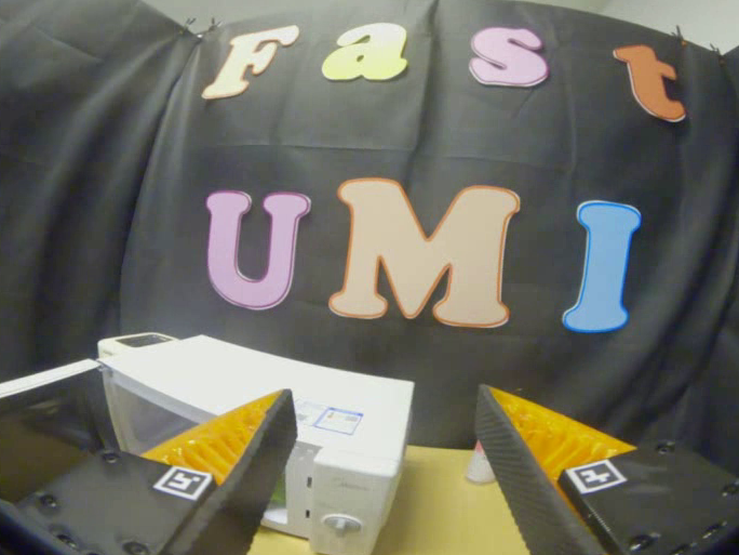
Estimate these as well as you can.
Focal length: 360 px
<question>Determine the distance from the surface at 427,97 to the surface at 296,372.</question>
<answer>~70.8 centimeters</answer>
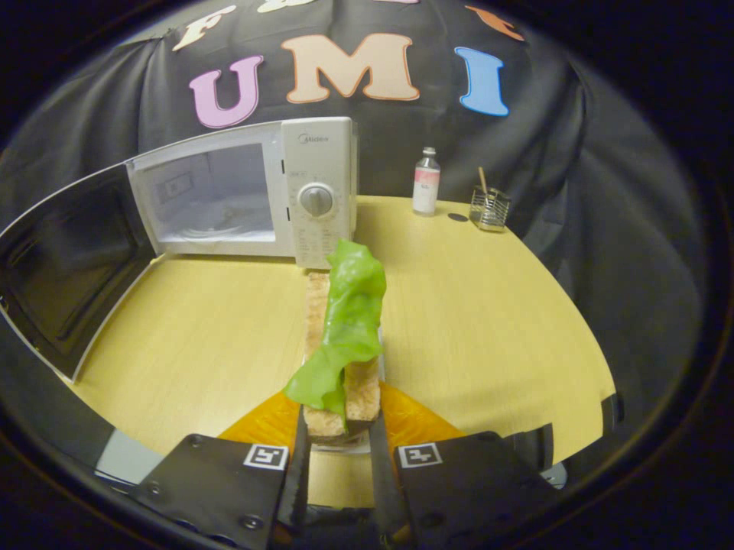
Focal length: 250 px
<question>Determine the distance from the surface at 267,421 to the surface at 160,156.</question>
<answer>~46.5 centimeters</answer>
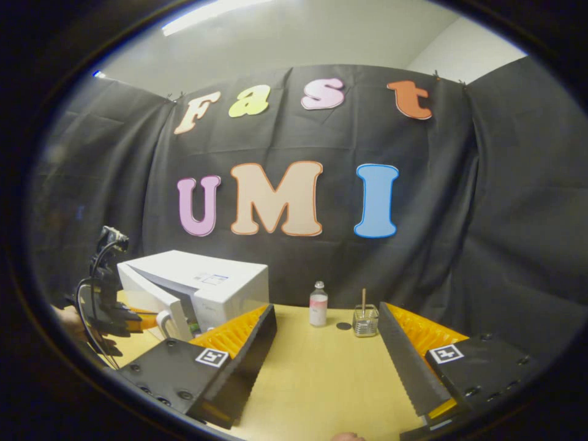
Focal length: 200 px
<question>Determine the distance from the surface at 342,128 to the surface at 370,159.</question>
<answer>~19.2 centimeters</answer>
